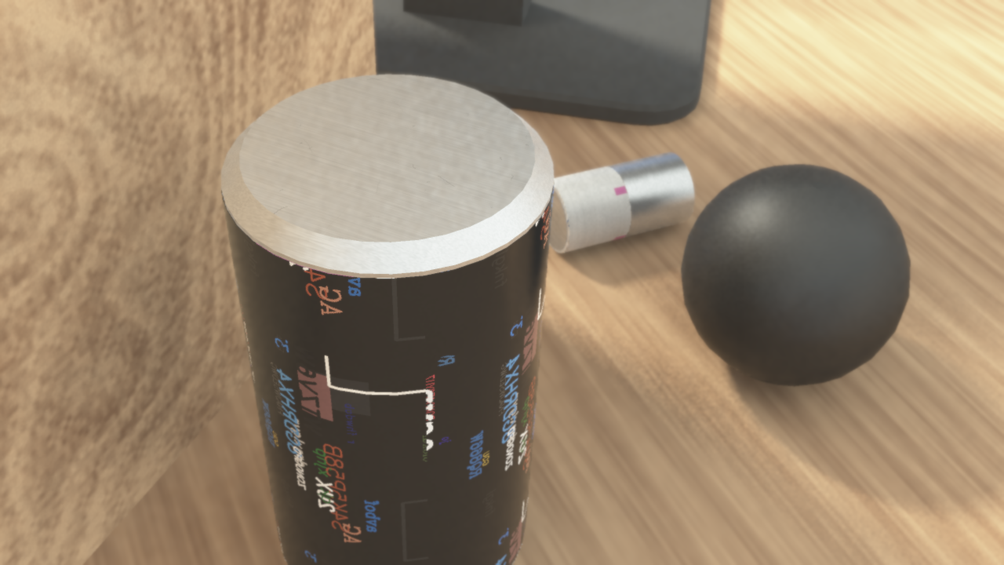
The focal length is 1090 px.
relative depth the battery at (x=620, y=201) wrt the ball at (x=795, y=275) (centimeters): 8
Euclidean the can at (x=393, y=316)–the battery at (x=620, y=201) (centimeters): 19
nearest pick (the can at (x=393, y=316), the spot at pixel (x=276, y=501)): can at (x=393, y=316)
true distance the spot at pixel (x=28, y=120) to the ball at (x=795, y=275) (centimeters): 19
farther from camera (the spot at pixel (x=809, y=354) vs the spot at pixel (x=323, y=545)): spot at pixel (x=809, y=354)
